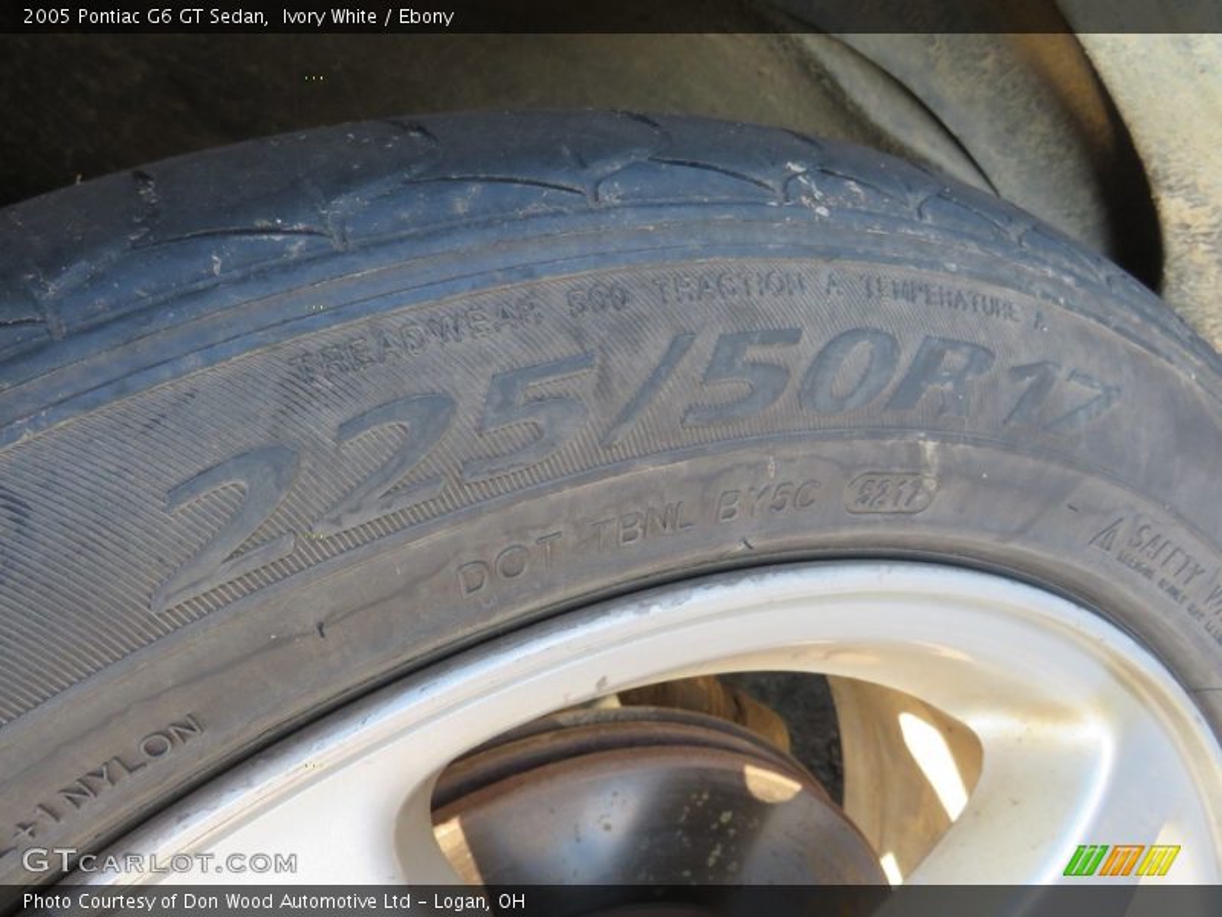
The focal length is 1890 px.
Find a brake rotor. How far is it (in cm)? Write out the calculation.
Pixel: (642, 806)
Opposite edges: (434, 793), (862, 836)
Apparent span = √((862 - 434)² + (836 - 793)²) = 430 px
Real span ≈ 15.0 cm
Depth = focal length × real span / apparent span = 1890 × 15.0 / 430 = 65.9 cm
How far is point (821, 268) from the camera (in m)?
0.532
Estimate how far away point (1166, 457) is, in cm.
59.9
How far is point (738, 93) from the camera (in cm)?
66.8
